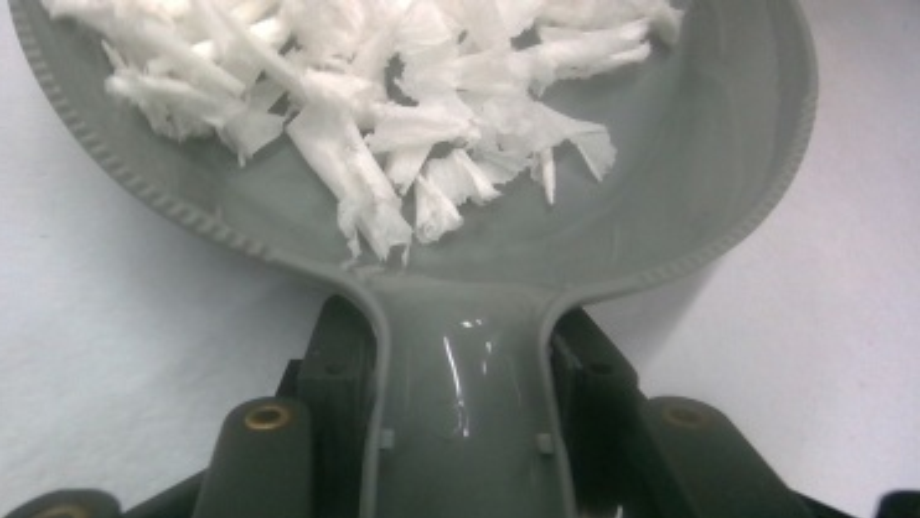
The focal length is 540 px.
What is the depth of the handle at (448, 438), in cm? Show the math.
Actual span ≈ 2.6 cm
Edges: (370, 438), (559, 438)
Span in the image = 559 - 370 = 189 px
Depth = focal length * actual span / span in the image = 540 * 2.6 / 189 = 7.4 cm
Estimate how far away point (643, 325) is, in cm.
12.5
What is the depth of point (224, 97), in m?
0.100
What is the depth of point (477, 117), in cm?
12.1
